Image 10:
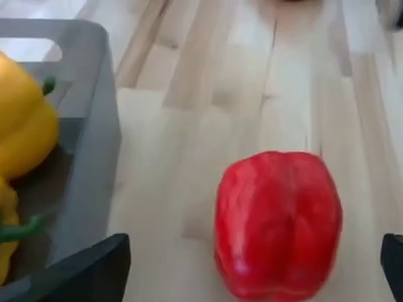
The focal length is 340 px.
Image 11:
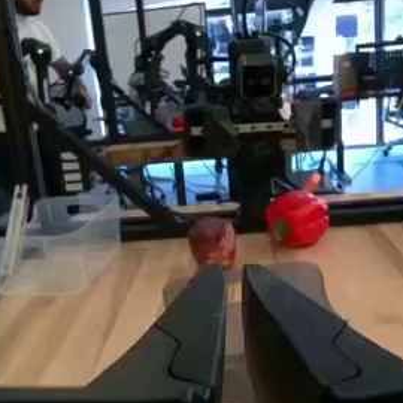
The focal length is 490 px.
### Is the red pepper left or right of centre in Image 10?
right

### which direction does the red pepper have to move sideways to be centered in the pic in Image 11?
left

